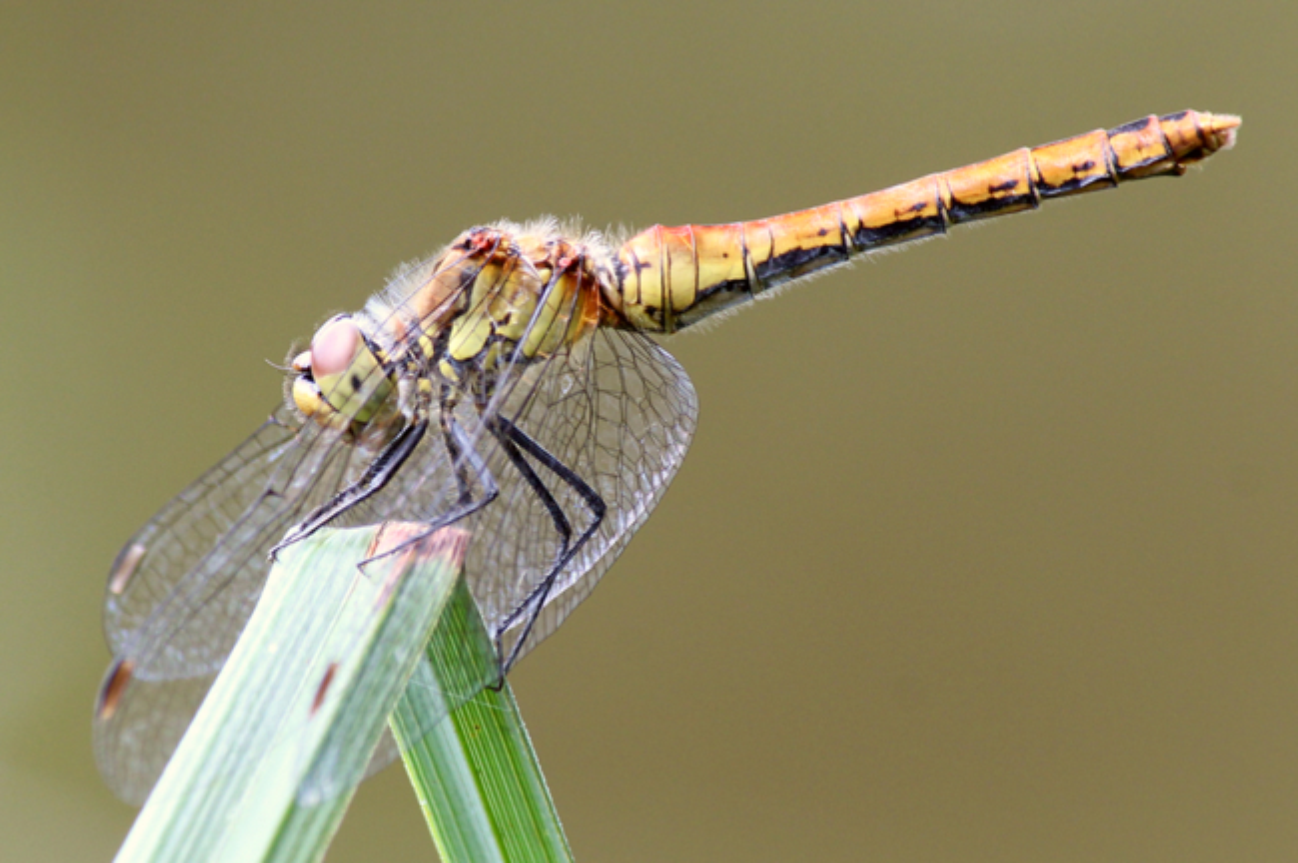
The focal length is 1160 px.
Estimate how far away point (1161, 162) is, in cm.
4.5
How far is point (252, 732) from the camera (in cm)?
2.7
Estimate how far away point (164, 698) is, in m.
0.04
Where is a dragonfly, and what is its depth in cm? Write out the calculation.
Location: (518, 414)
Edges: (110, 630), (1237, 118)
Size in the image = √((1237 − 110)² + (630 − 118)²) = 1238 px
Real size ≈ 4.6 cm
Depth = focal length × real size / size in the image = 1160 × 4.6 / 1238 = 4.3 cm
